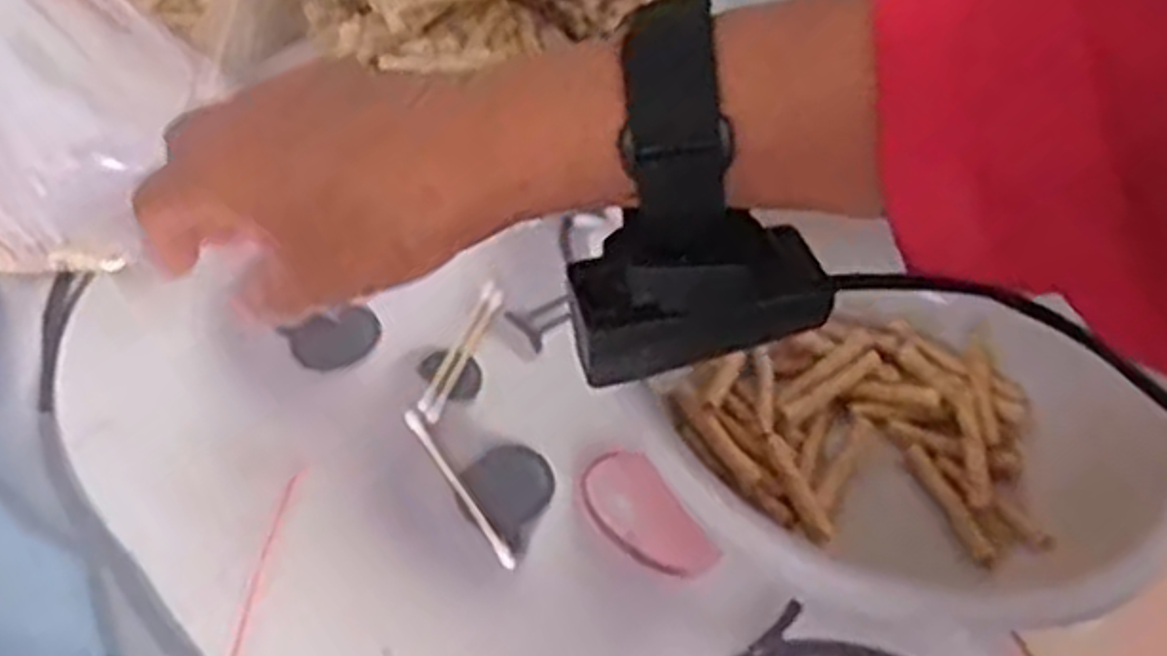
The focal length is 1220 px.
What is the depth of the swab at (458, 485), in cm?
41.6
